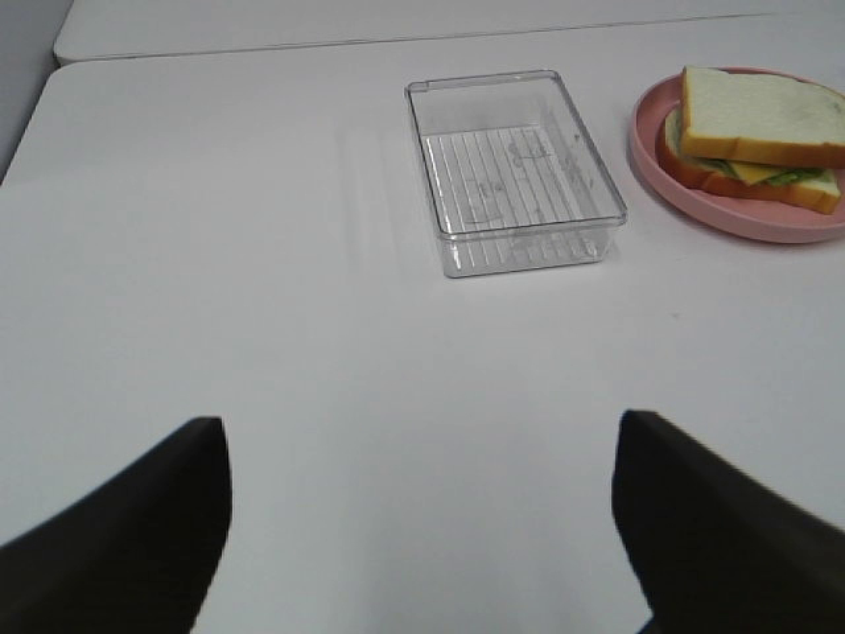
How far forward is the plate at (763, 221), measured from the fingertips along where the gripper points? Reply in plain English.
14.2 inches ahead.
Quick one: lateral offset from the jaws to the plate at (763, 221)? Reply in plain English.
10.1 inches to the right.
